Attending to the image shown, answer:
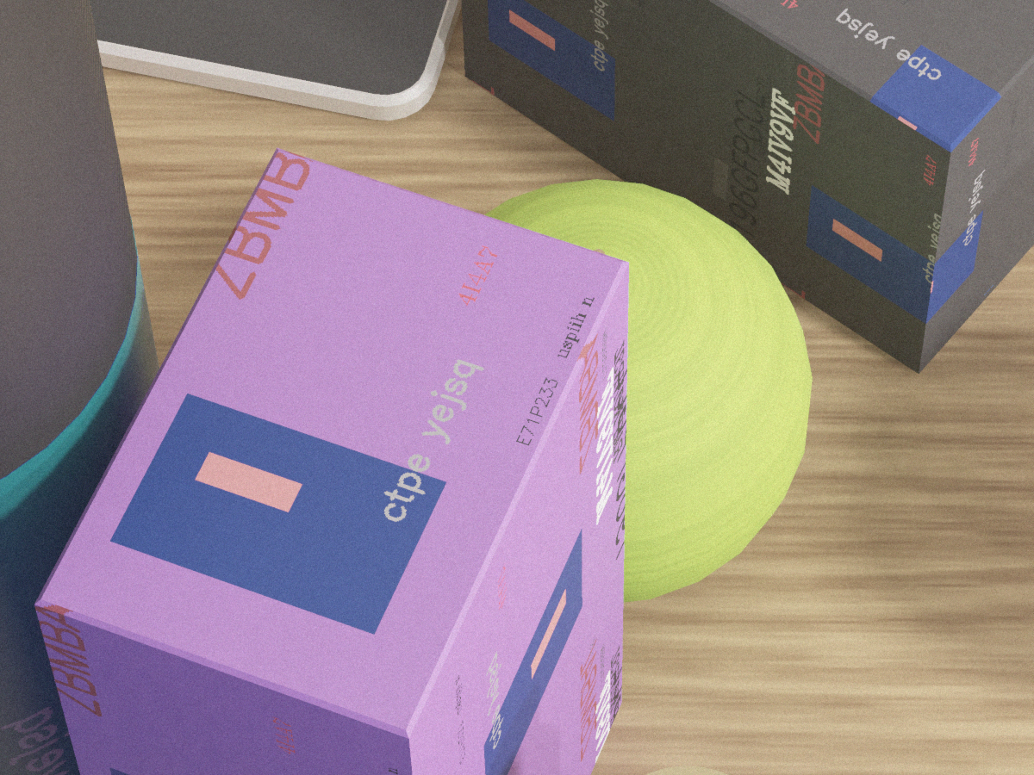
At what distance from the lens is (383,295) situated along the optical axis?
1.904 feet

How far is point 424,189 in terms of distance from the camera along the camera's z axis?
30.74 inches

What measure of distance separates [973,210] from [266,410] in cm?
20.1

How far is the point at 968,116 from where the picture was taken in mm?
690

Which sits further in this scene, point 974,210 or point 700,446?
point 974,210

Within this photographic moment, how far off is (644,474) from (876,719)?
79mm

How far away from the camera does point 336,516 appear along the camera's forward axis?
22.04 inches

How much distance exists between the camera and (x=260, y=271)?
1.913ft

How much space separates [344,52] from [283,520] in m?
0.248

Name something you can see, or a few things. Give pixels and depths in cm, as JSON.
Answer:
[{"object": "box", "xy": [361, 505], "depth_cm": 56.1}]

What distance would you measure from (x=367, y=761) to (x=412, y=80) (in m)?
0.261

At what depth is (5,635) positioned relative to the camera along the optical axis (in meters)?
0.603

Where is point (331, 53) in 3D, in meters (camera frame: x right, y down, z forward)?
(-0.040, -0.071, 0.789)

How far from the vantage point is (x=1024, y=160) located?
730 millimetres

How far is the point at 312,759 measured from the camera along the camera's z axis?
561mm

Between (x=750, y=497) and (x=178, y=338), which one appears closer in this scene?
(x=178, y=338)

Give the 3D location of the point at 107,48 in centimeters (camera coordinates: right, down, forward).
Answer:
(-8.8, -7.3, 79.2)

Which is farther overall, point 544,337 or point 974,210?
point 974,210
